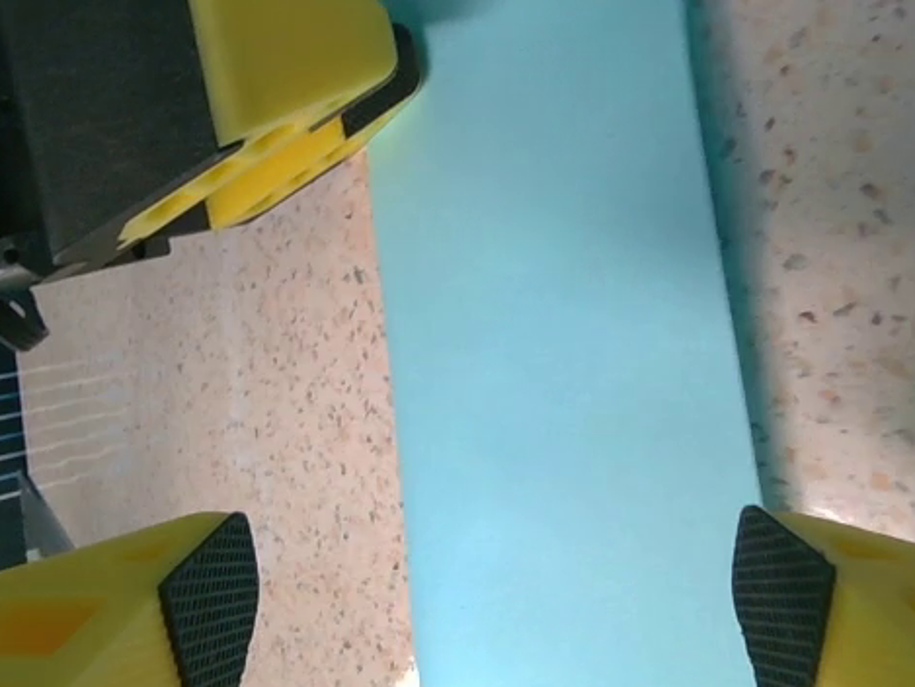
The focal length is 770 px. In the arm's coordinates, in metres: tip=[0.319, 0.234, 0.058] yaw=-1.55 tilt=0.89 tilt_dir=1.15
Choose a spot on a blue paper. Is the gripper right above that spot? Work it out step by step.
Blue paper: pixel (580, 461)
Spot straight below the gripper: (724, 447)
Error right in the picture ≈ -0.031 m
Error up in the picture ≈ -0.011 m
Picture right, in the arm's axes = (cos(yaw), sin(yaw)) = (cos(-1.55), sin(-1.55)) = (0.021, -1.000)
Picture up, in the arm's axes = (-sin(yaw), cos(yaw)) = (1.000, 0.021)
Move = error right × picture right + error up × picture up = -0.031 × (0.021, -1.000) + (-0.011) × (1.000, 0.021) = (-0.012, 0.031) m
New position = tip + move = (0.319, 0.234) + (-0.012, 0.031) = (0.307, 0.265) m
Length of the move = √((-0.012)² + 0.031²) = 0.033 m
Lined up (within 0.02 m)? 0.033 ≥ 0.02, so no
